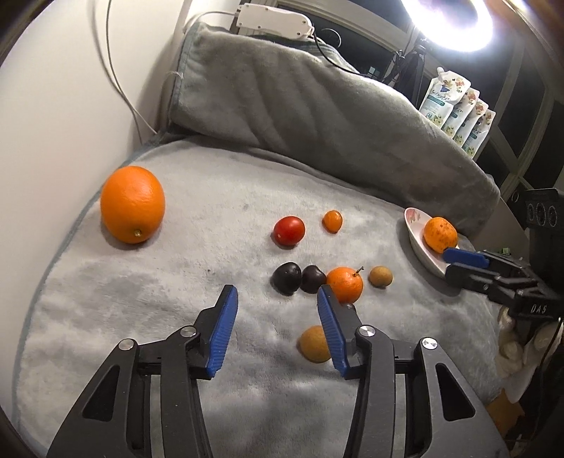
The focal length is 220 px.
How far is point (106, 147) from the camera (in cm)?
18.5
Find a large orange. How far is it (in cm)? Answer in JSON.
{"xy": [132, 197], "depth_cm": 14.2}
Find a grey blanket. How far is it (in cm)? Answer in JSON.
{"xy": [247, 91], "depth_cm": 27.6}
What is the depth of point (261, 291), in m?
0.177
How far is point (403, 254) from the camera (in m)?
0.289
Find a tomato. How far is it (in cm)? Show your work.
Pixel: (288, 231)
Edges: (273, 230), (305, 230)
Apparent size = 305 - 273 = 32 px
Physical size: about 3.3 cm
Distance from the camera = focal length * physical size / apparent size = 220 * 3.3 / 32 = 22.7 cm
